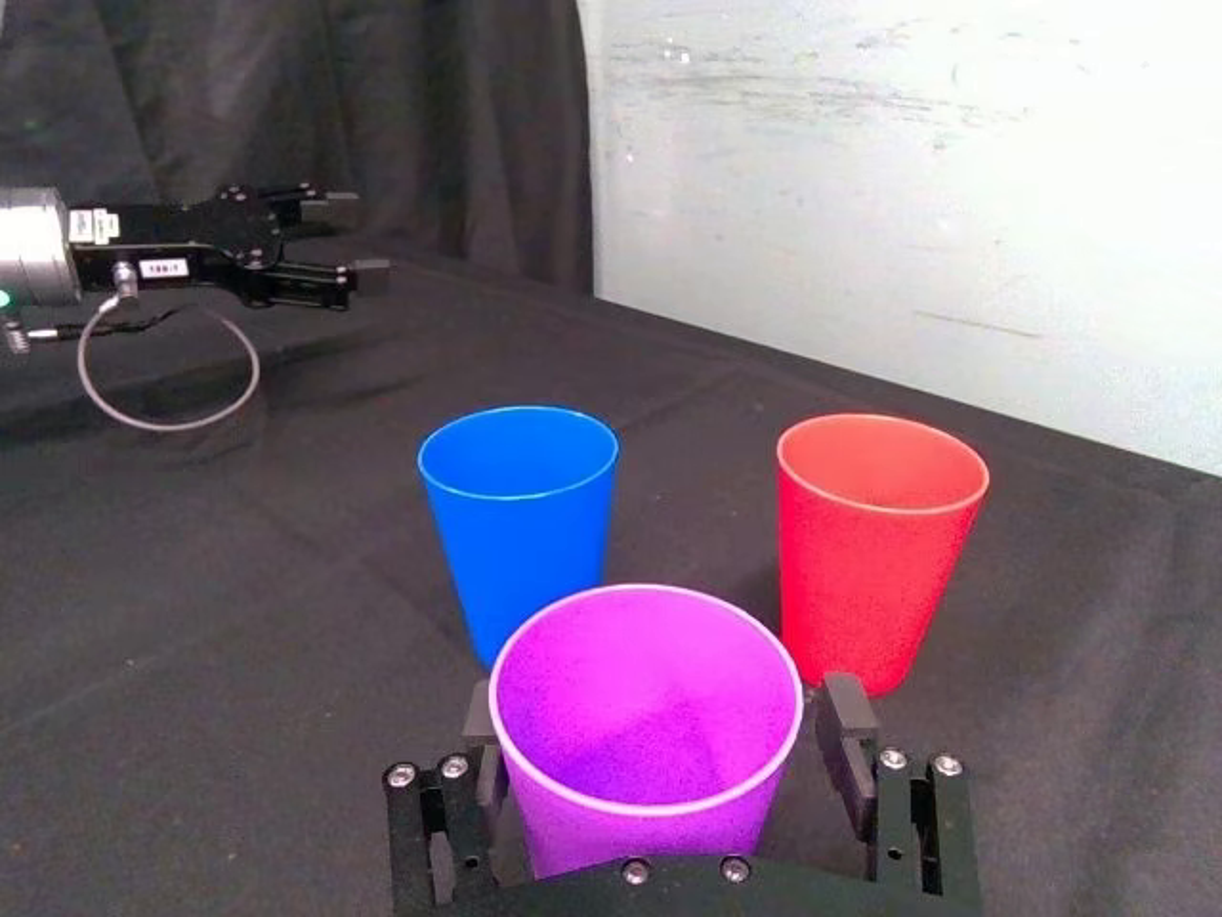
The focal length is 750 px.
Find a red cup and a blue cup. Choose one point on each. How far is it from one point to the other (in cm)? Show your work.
Red cup: at (881, 547), depth ≈ 21.6 cm
Blue cup: at (516, 505), depth ≈ 21.6 cm
Difference across the image ≈ 10.5 cm
Depth difference = 21.6 - 21.6 = 0.0 cm
Total distance = sqrt(difference across the image^2 + depth difference^2) = sqrt(10.5^2 + 0.0^2) = 10.5 cm
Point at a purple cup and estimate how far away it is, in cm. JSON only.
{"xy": [648, 734], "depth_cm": 19.1}
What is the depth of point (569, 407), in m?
0.464
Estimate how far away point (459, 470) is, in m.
0.263
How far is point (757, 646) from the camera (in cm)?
17.1
